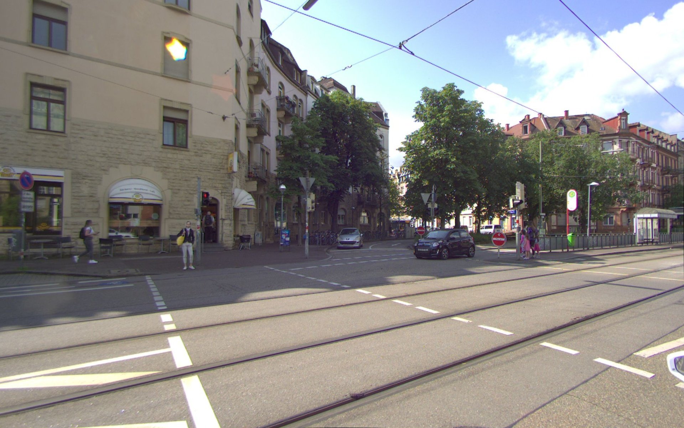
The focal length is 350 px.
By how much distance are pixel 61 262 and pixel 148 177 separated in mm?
5685

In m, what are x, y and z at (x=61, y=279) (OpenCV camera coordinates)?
(-8.41, 1.80, 10.44)

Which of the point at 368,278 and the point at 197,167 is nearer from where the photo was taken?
the point at 368,278

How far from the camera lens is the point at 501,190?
112ft

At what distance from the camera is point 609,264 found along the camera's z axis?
13442 millimetres

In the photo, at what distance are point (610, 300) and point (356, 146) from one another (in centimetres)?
2826

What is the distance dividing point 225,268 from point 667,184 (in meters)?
81.3

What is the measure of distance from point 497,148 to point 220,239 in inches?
1168

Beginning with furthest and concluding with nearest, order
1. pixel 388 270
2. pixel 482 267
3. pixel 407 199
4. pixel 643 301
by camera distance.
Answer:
pixel 407 199 > pixel 482 267 > pixel 388 270 > pixel 643 301

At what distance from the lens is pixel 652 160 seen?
65.7 metres

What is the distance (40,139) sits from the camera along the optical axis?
14.8m

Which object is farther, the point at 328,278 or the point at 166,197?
the point at 166,197

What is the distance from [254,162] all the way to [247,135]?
225 cm

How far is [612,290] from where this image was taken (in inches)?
315

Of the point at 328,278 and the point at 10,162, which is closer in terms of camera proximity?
the point at 328,278

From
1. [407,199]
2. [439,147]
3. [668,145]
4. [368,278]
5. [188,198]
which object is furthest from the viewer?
[668,145]

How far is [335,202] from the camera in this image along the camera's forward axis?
3604 cm

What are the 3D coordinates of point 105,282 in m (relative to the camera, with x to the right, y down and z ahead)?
(-6.54, 1.73, 9.58)

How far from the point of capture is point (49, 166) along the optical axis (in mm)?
14979

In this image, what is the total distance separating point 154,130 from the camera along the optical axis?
17336 millimetres

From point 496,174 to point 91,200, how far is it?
30024mm

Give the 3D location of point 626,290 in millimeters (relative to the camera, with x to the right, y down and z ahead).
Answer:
(6453, 1627, 8022)

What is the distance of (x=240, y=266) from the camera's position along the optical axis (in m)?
13.2
